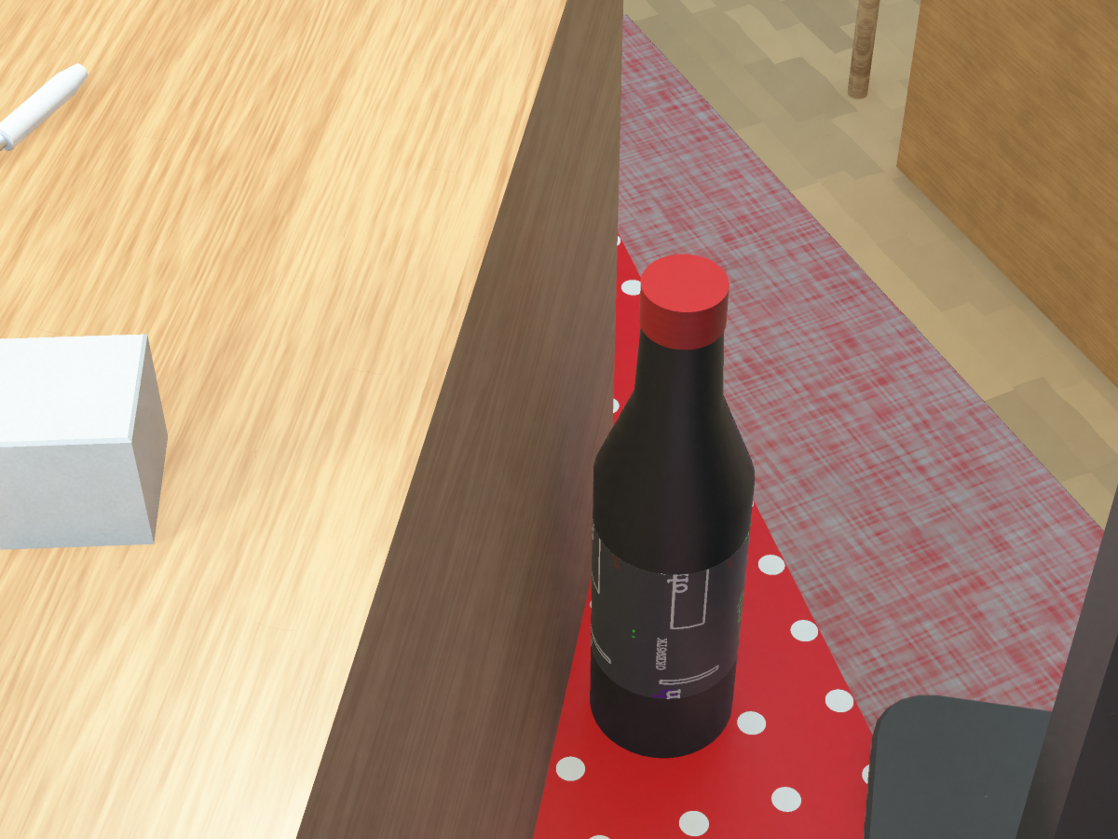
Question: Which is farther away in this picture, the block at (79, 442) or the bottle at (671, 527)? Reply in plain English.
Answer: The more distant is the bottle.

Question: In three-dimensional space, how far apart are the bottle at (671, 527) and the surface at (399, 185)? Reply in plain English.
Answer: I'd say 223 mm.

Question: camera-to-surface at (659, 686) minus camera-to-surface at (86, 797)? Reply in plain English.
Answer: Roughly 383 mm farther from the camera.

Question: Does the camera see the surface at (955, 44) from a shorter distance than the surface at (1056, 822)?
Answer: Nope

